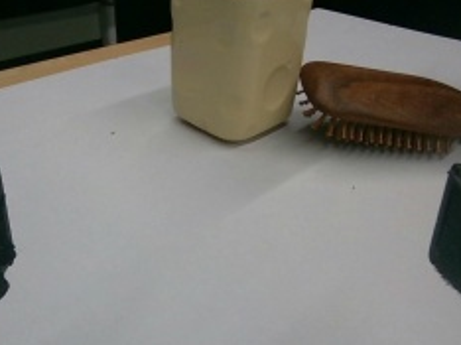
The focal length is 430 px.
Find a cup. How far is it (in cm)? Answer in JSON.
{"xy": [239, 6], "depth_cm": 26.7}
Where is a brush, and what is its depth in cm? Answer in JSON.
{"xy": [389, 111], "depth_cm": 30.6}
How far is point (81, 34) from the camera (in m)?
1.80
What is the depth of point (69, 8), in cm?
171.3
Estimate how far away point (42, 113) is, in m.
0.37
